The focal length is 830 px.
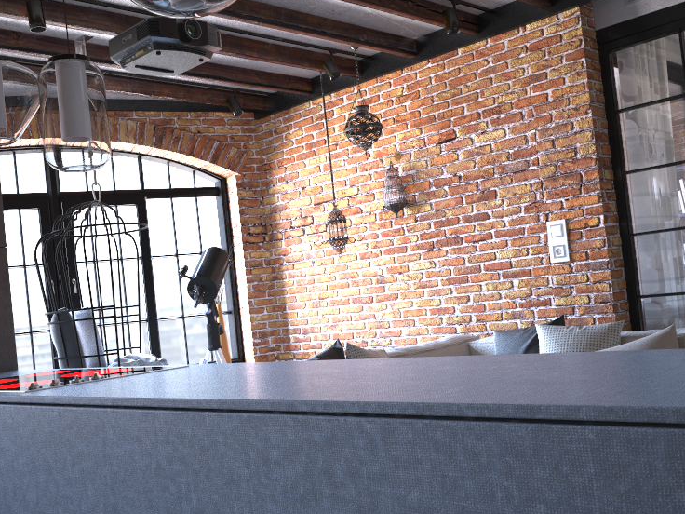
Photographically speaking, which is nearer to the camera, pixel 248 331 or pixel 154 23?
pixel 154 23

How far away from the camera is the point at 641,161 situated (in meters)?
5.01

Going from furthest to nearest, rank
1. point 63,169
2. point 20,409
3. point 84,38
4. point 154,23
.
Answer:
point 84,38, point 154,23, point 63,169, point 20,409

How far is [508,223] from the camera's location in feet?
17.7

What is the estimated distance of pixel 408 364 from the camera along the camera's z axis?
5.62ft

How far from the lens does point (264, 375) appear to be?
1790mm

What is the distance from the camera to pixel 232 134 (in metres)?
6.91

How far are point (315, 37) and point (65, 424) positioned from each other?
13.7 ft

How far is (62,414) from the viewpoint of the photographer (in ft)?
5.86

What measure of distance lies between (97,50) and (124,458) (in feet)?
13.2

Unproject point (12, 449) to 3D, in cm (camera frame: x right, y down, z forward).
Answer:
(-80, 47, 196)

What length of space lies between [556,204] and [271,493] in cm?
416

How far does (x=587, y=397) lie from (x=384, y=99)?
5.22 metres

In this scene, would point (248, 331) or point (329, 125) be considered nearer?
point (329, 125)

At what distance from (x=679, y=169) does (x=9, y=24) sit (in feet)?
12.8

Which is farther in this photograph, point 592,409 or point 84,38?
point 84,38

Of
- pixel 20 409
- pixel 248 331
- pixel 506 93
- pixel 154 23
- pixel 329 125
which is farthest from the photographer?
pixel 248 331

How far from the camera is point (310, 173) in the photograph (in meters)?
6.60

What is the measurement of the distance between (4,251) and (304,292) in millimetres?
3588

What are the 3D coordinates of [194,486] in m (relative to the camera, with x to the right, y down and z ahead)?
(-0.27, 0.41, 1.47)

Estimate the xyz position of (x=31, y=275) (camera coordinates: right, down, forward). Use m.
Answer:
(-15.94, 0.93, 41.50)

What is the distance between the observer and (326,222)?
6.07 meters

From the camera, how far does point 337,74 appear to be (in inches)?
228
